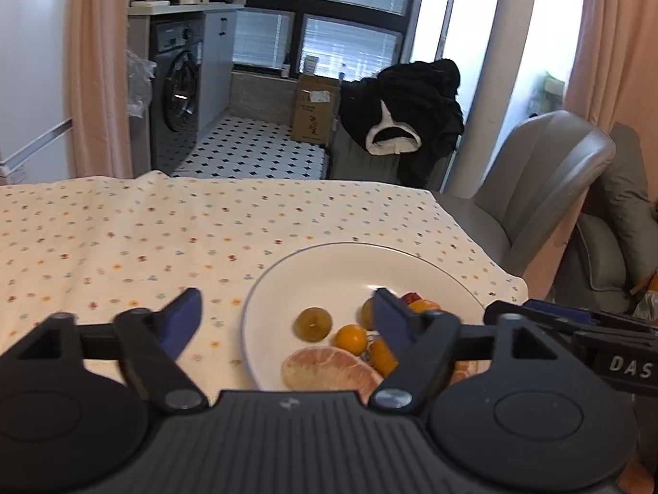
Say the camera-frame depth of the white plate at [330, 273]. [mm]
305
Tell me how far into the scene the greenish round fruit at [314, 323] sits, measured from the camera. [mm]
254
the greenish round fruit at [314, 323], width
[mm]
27
